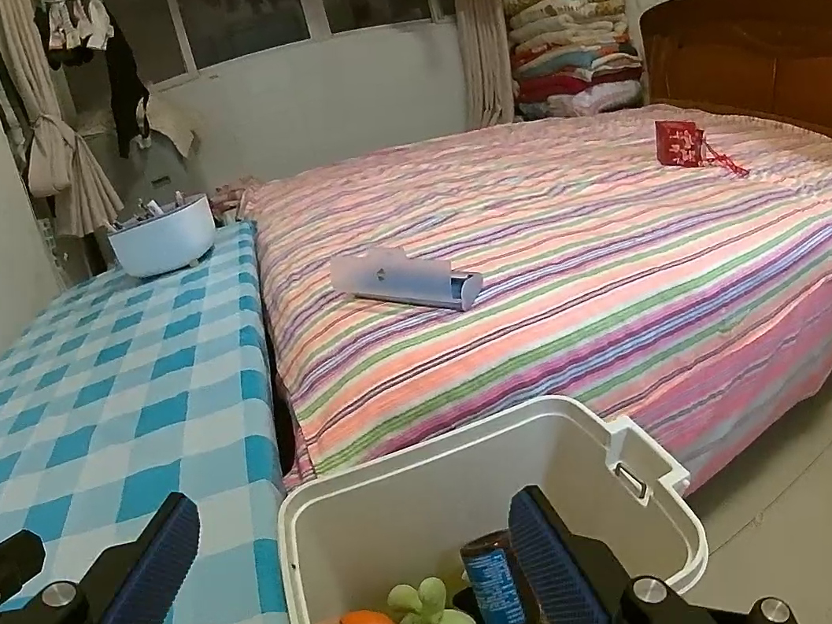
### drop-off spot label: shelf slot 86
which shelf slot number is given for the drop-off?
the drop-off is shelf slot 86.

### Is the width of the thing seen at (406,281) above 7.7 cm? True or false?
false

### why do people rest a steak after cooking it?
resting helps the meat hold on to its juices when it's cut.

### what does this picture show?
a bedroom with a striped bed, a blue checkered surface beside it, and an open white bin with a few items inside in front of the gripper.

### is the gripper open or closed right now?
the gripper is open.

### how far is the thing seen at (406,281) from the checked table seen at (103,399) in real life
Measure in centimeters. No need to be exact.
around 37 cm

